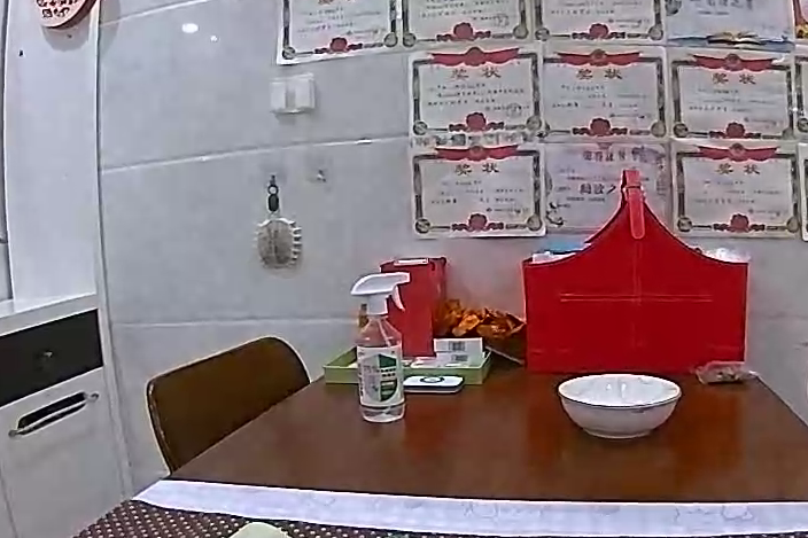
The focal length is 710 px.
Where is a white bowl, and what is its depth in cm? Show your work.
Location: (590, 405)
Edges: (564, 406), (675, 406)
Size in pixels = 675 − 564 = 111 px
Real size ≈ 15.0 cm
Distance from the camera = focal length × real size / size in pixels = 710 × 15.0 / 111 = 95.9 cm
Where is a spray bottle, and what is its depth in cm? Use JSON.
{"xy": [380, 349], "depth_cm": 104.1}
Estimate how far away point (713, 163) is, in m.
1.384
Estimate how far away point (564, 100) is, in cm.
140.6
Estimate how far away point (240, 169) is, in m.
1.546
